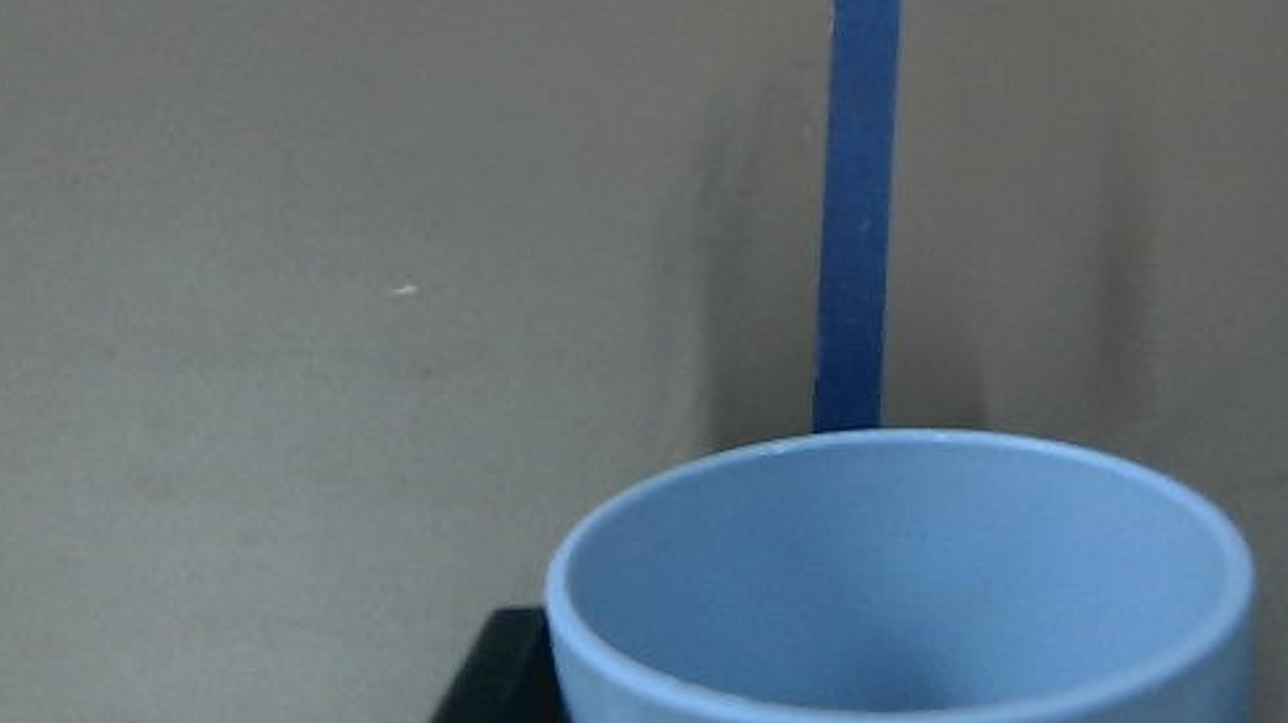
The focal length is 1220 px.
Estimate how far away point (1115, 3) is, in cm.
18.1
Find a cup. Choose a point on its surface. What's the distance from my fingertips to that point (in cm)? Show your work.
Where the fingertips would meet: at (921, 627), depth ≈ 16.0 cm
Cup: at (868, 619), depth ≈ 17.2 cm
Ahead = object depth − fingertip depth = 17.2 − 16.0 = 1.2 cm
Right of the fingertips ≈ -0.7 cm
Down from the fingertips ≈ 0.3 cm
Total distance = √(ahead² + right² + down²) = √(1.2² + (-0.7)² + 0.3²) = 1.4 cm
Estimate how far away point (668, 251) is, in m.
0.181
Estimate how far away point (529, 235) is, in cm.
18.1
